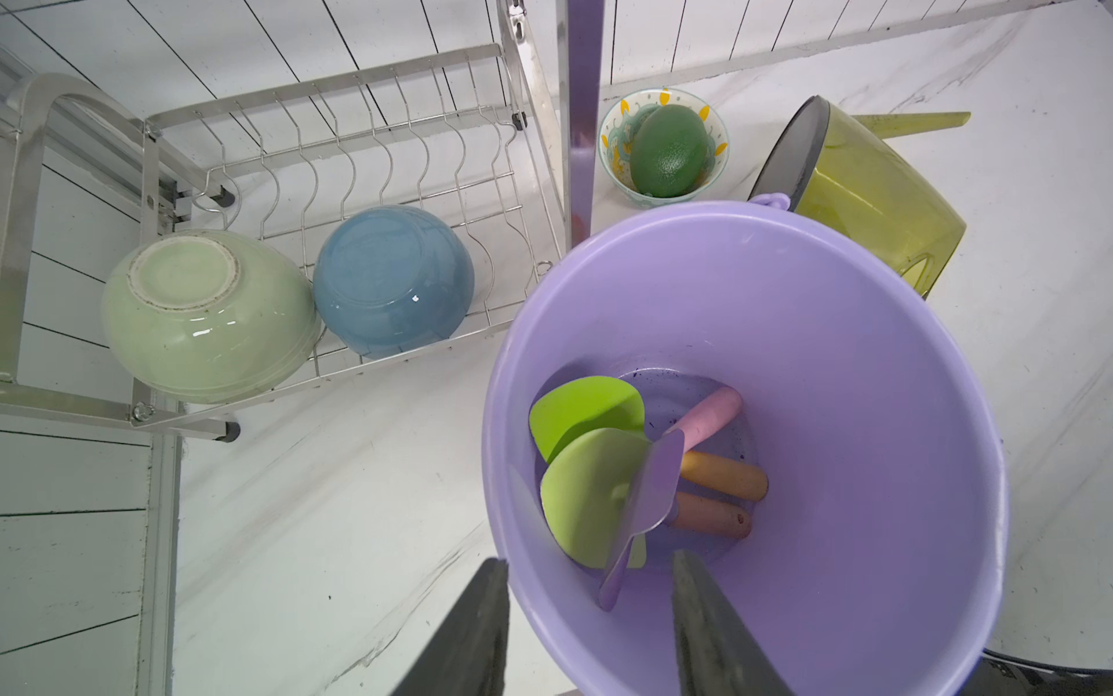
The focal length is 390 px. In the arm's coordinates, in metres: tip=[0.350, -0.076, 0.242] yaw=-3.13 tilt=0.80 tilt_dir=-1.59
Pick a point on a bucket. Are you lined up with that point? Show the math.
Bucket: at (783, 216)
Spot straight below the gripper: (567, 518)
Error right in the image ~ 0.099 m
Error up in the image ~ 0.130 m
Image right, in the arm's axes = (cos(yaw), sin(yaw)) = (cos(-3.13), sin(-3.13)) = (-1.000, -0.012)
Image up, in the arm's axes = (-sin(yaw), cos(yaw)) = (0.012, -1.000)
Move = error right * image right + error up * image up = 0.099 * (-1.000, -0.012) + 0.130 * (0.012, -1.000) = (-0.097, -0.131) m
New position = tip + move = (0.350, -0.076) + (-0.097, -0.131) = (0.253, -0.207) m
Length of the move = sqrt((-0.097)**2 + (-0.131)**2) = 0.163 m
Lined up (within 0.02 m)? 0.163 >= 0.02, so no
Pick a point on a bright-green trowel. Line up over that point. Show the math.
Bright-green trowel: at (584, 409)
Spot straight below the gripper: (567, 518)
Error right in the image ~ 0.009 m
Error up in the image ~ 0.060 m
Image right, in the arm's axes = (cos(yaw), sin(yaw)) = (cos(-3.13), sin(-3.13)) = (-1.000, -0.012)
Image up, in the arm's axes = (-sin(yaw), cos(yaw)) = (0.012, -1.000)
Move = error right * image right + error up * image up = 0.009 * (-1.000, -0.012) + 0.060 * (0.012, -1.000) = (-0.008, -0.060) m
New position = tip + move = (0.350, -0.076) + (-0.008, -0.060) = (0.342, -0.136) m
Length of the move = sqrt((-0.008)**2 + (-0.060)**2) = 0.061 m
Lined up before moving (within 0.02 m)? 0.061 >= 0.02, so no
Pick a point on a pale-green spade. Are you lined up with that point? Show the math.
Pale-green spade: at (587, 493)
Spot straight below the gripper: (567, 518)
Error right in the image ~ 0.010 m
Error up in the image ~ 0.017 m
Image right, in the arm's axes = (cos(yaw), sin(yaw)) = (cos(-3.13), sin(-3.13)) = (-1.000, -0.012)
Image up, in the arm's axes = (-sin(yaw), cos(yaw)) = (0.012, -1.000)
Move = error right * image right + error up * image up = 0.010 * (-1.000, -0.012) + 0.017 * (0.012, -1.000) = (-0.010, -0.017) m
New position = tip + move = (0.350, -0.076) + (-0.010, -0.017) = (0.340, -0.093) m
Length of the move = sqrt((-0.010)**2 + (-0.017)**2) = 0.01972 m
Lined up (within 0.02 m)? 0.01972 < 0.02, so yes
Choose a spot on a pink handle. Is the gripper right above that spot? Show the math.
Pink handle: at (710, 412)
Spot straight below the gripper: (567, 518)
Error right in the image ~ 0.104 m
Error up in the image ~ 0.069 m
Image right, in the arm's axes = (cos(yaw), sin(yaw)) = (cos(-3.13), sin(-3.13)) = (-1.000, -0.012)
Image up, in the arm's axes = (-sin(yaw), cos(yaw)) = (0.012, -1.000)
Move = error right * image right + error up * image up = 0.104 * (-1.000, -0.012) + 0.069 * (0.012, -1.000) = (-0.103, -0.070) m
New position = tip + move = (0.350, -0.076) + (-0.103, -0.070) = (0.247, -0.146) m
Length of the move = sqrt((-0.103)**2 + (-0.070)**2) = 0.125 m
Lined up (within 0.02 m)? 0.125 >= 0.02, so no
